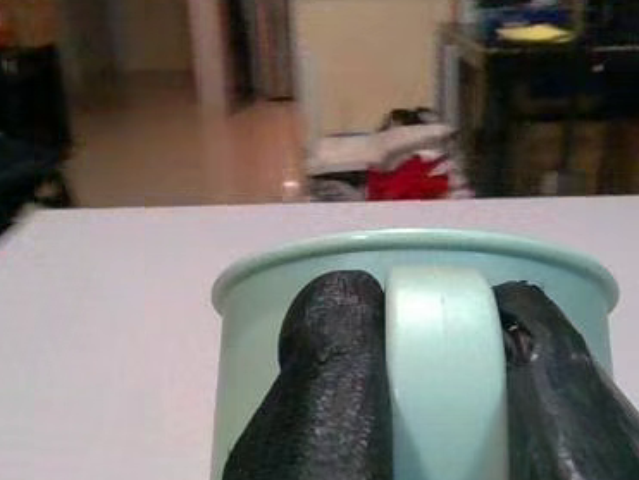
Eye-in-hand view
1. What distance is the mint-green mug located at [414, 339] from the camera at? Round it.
3 inches
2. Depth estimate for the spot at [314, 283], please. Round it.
3 inches
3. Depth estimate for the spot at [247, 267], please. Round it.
5 inches
